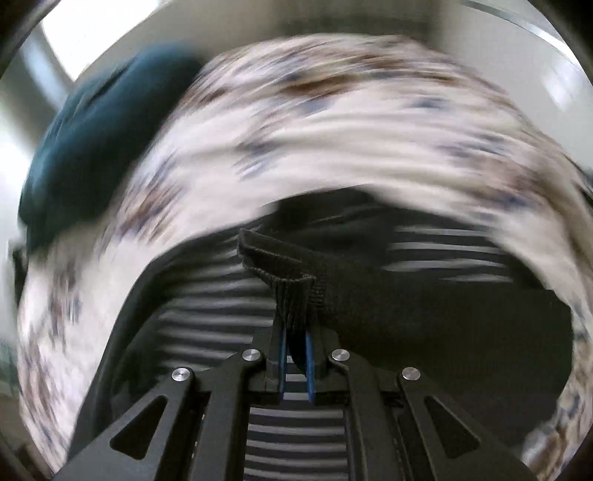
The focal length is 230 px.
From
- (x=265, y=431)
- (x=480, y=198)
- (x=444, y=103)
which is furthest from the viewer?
(x=444, y=103)

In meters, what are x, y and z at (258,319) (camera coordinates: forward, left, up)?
(0.127, 0.021, -0.040)

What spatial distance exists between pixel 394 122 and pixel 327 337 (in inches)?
7.51

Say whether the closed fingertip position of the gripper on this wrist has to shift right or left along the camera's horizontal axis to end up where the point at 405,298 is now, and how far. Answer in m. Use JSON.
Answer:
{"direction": "right", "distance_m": 0.060}

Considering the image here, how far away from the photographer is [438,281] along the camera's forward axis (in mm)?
114

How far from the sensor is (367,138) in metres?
0.169

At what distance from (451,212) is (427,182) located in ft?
0.097

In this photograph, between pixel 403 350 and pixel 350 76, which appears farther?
pixel 350 76

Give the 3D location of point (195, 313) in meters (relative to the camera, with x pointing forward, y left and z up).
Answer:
(0.137, 0.065, -0.042)

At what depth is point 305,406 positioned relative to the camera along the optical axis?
0.098 m

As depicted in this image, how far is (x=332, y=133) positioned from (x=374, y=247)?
0.112 metres

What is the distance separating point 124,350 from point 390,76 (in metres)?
0.404

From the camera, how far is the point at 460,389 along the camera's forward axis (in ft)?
0.274

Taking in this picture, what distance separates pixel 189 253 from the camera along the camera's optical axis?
157mm

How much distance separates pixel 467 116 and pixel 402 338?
0.789 feet

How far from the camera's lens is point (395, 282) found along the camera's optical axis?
4.68 inches

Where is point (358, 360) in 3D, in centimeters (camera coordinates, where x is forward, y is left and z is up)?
(6.9, -2.2, -3.7)

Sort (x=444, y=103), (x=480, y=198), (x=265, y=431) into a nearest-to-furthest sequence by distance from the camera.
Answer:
1. (x=265, y=431)
2. (x=480, y=198)
3. (x=444, y=103)

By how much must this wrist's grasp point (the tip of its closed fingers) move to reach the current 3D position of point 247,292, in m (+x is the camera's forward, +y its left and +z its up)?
(0.005, 0.030, 0.011)

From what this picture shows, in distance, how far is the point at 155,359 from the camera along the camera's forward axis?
0.129 metres

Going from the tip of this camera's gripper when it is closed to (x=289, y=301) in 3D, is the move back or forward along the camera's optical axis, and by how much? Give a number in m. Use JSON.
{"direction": "back", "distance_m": 0.042}

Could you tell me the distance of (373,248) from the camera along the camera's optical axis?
135mm

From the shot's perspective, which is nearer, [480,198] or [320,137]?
[480,198]

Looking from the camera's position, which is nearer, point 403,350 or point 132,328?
point 403,350

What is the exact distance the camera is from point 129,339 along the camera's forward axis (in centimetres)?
13.3

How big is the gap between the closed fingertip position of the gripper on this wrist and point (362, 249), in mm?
55
